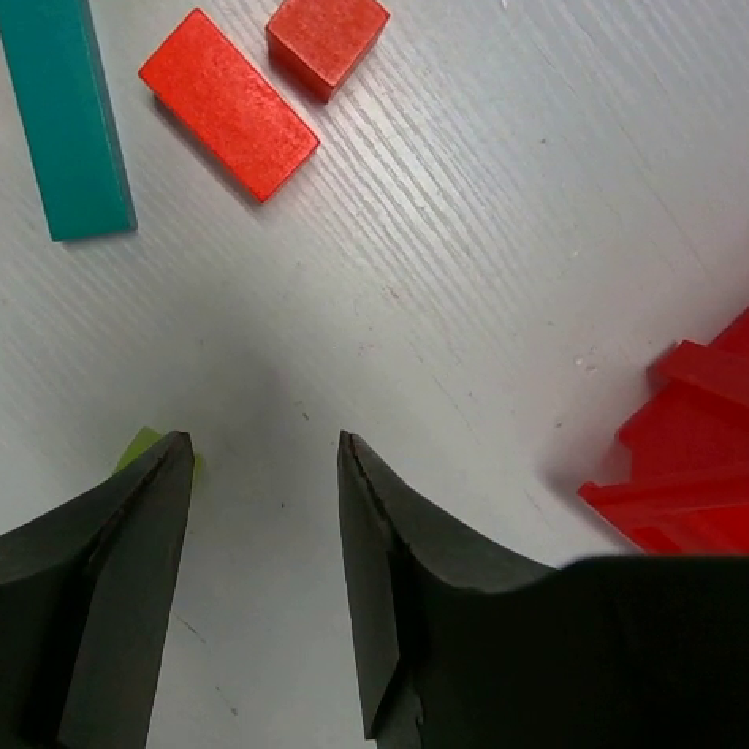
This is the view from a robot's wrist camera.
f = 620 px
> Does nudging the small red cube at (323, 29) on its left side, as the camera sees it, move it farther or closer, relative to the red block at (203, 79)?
farther
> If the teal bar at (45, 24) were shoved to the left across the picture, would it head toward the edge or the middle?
the edge
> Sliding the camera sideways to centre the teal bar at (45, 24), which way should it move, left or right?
left
